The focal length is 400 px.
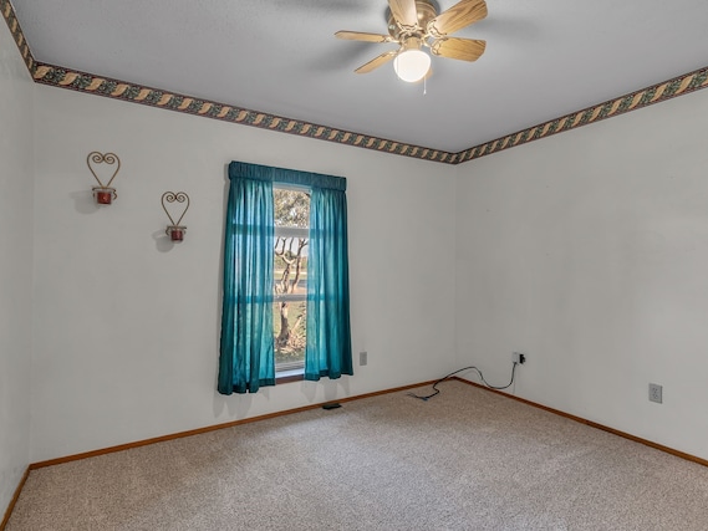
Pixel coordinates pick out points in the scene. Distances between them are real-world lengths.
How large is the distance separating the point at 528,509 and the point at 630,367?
1512mm

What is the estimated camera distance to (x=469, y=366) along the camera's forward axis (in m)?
4.33

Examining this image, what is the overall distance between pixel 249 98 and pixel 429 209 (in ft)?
7.23

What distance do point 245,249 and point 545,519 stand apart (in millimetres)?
2600

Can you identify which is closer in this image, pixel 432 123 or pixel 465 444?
pixel 465 444

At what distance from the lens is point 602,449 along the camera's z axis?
9.14ft

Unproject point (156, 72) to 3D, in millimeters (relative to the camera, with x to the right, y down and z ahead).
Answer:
(-1306, -1273, 2637)

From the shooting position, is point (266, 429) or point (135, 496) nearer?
point (135, 496)

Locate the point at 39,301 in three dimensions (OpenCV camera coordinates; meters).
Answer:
(-2.00, 0.23, 2.55)

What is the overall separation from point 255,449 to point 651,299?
9.89 feet

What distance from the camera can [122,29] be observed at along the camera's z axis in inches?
85.4

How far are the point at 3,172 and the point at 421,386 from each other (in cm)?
377

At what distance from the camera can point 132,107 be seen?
2.83m

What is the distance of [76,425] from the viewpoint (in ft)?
8.67

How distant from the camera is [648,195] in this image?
2.87m

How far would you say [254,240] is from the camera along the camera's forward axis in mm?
3217

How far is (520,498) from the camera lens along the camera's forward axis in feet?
7.26

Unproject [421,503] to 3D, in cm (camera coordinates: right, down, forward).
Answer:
(37, 130, 217)

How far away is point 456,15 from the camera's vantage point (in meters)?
1.76

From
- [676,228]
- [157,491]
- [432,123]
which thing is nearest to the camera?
[157,491]

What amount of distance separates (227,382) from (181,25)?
2.38 meters

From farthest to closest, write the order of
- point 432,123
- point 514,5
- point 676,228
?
point 432,123
point 676,228
point 514,5

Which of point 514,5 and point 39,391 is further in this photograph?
point 39,391
